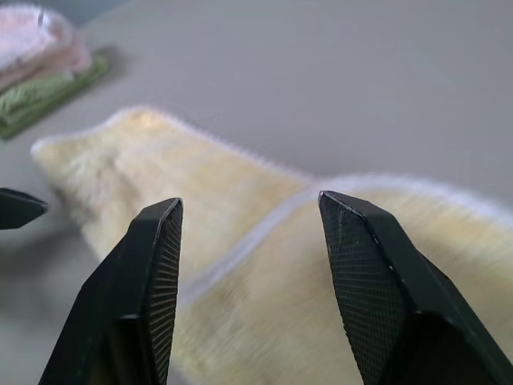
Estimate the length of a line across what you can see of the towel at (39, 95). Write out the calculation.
True span ≈ 4.4 cm
Endpoints: (33, 79), (46, 113)
Span in the image = √((46 - 33)² + (113 - 79)²) = 36 px
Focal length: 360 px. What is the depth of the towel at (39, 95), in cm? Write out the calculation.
Distance = focal length · true span / span in the image = 360 · 4.4 / 36 = 44.0 cm
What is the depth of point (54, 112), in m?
0.448
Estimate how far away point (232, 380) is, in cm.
14.9
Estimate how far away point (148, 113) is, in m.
0.335
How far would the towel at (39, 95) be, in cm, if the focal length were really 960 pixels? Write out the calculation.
Distance = focal length · true span / span in the image = 960 · 4.4 / 36 = 117.3 cm
